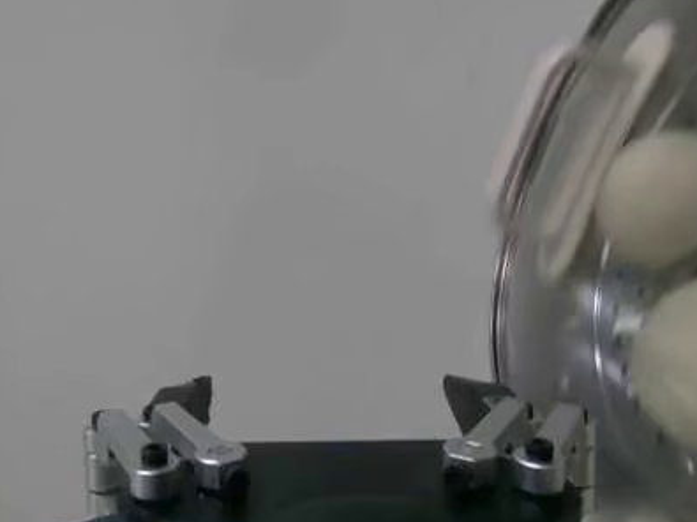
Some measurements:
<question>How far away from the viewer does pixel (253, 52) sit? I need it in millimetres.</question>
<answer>approximately 562 mm</answer>
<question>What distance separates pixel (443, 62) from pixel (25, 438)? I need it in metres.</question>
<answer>approximately 0.598 m</answer>
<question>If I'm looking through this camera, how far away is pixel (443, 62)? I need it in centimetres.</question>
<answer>approximately 57.4 cm</answer>
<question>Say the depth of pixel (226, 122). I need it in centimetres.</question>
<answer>approximately 57.2 cm</answer>
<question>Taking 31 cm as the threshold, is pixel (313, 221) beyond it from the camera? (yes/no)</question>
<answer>yes</answer>
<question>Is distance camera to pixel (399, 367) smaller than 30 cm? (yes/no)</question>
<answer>no</answer>
